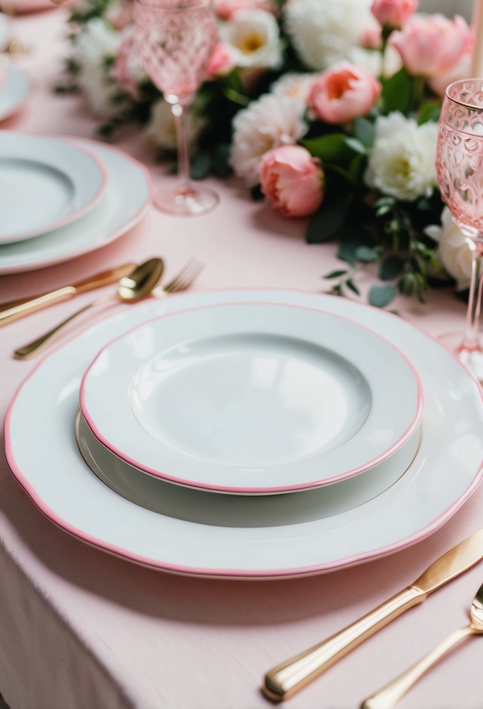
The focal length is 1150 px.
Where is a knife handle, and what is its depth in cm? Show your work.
Location: (334, 646)
Opposite edges: (263, 693), (420, 590)
Span in pixels = sqrt((420 - 263)^2 + (693 - 590)^2) = 188 px
Physical span ≈ 9.5 cm
Depth = focal length * physical span / span in pixels = 1150 * 9.5 / 188 = 58.1 cm
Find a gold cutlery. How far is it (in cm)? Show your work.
Location: (124, 294)
Opposite edges: (15, 355), (164, 266)
Span in pixels = sqrt((164 - 15)^2 + (355 - 266)^2) = 174 px
Physical span ≈ 13.0 cm
Depth = focal length * physical span / span in pixels = 1150 * 13.0 / 174 = 85.9 cm
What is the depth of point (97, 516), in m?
0.626
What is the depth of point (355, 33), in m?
1.061
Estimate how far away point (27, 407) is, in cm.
70.3
